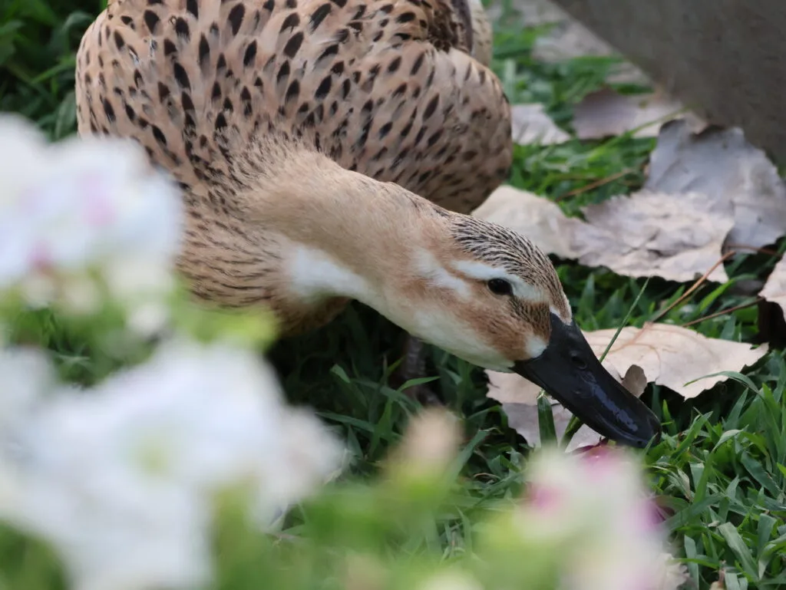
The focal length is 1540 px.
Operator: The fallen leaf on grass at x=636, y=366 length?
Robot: That's around 10.8 centimetres.
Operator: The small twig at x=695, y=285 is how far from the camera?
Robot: Somewhere near 68.1 centimetres.
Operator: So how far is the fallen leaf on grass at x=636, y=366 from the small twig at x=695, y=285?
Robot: It comes to 8.9 centimetres.
